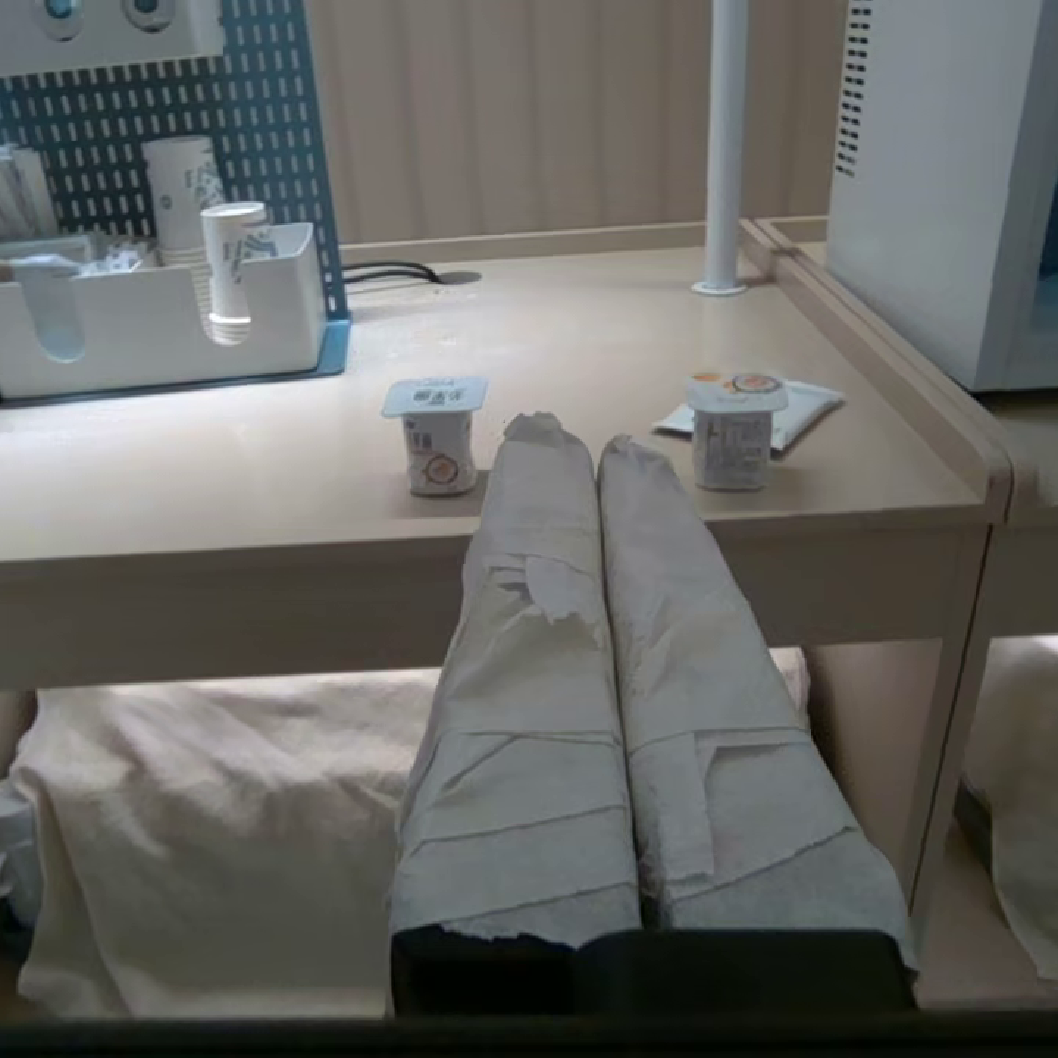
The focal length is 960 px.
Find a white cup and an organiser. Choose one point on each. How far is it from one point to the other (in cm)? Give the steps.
White cup: pixel (182, 159), depth ~ 81.3 cm
Organiser: pixel (116, 335), depth ~ 80.7 cm
Difference across the image ~ 16.1 cm
Depth difference = 81.3 - 80.7 = 0.6 cm
Straight-line distance = sqrt(difference across the image**2 + depth difference**2) = sqrt(16.1**2 + 0.6**2) = 16.1 cm
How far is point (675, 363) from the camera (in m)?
0.809
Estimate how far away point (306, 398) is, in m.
0.794
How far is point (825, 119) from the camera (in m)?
1.108
